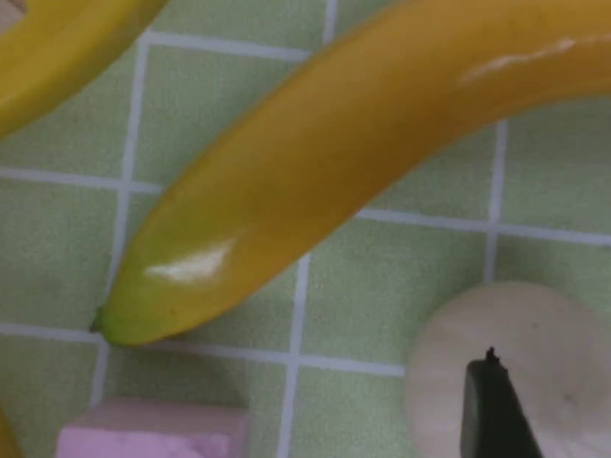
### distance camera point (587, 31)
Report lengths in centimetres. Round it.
14 centimetres

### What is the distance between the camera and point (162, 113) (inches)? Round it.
7 inches

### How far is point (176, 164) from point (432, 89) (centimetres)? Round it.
7 centimetres

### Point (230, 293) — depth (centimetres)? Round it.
15 centimetres

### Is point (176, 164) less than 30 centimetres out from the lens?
yes

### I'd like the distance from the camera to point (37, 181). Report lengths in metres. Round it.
0.18 metres

